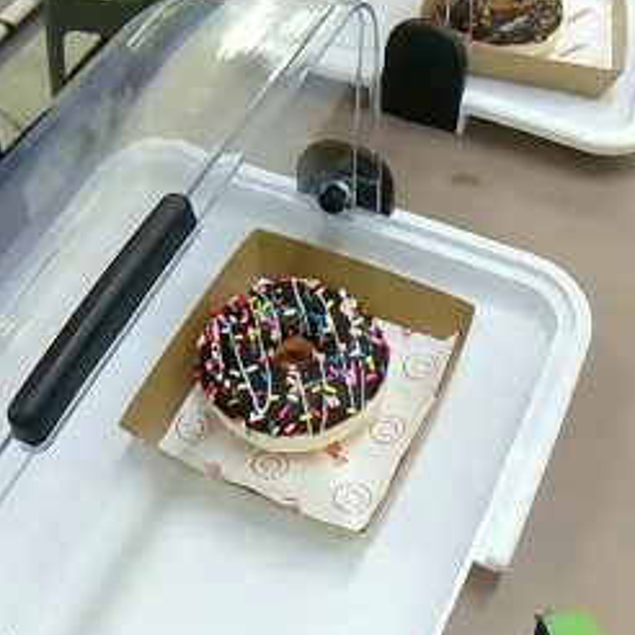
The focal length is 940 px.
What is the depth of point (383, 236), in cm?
50.9
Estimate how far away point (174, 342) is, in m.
0.464
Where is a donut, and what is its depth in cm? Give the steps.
Position in the image: (292, 357)
Edges: (197, 363), (388, 363)
Span in the image = 388 - 197 = 191 px
Actual span: about 9.2 cm
Depth = focal length * actual span / span in the image = 940 * 9.2 / 191 = 45.3 cm
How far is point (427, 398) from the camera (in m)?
0.463
